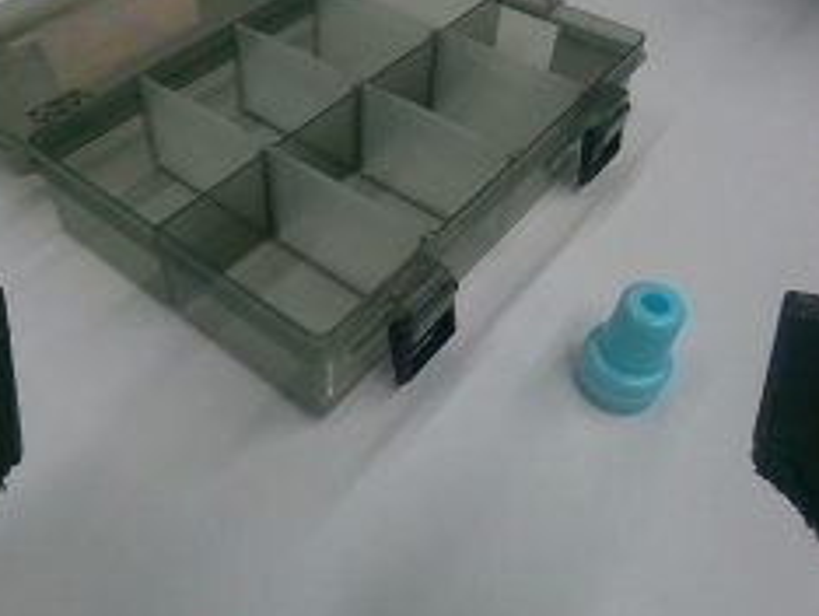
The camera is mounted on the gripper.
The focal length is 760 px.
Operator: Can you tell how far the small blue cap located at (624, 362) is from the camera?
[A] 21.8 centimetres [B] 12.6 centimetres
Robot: A
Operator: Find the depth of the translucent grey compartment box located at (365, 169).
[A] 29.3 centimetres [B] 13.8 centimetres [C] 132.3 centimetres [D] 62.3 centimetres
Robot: A
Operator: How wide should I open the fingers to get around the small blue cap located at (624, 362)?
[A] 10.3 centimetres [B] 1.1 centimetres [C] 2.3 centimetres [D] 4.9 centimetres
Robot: C
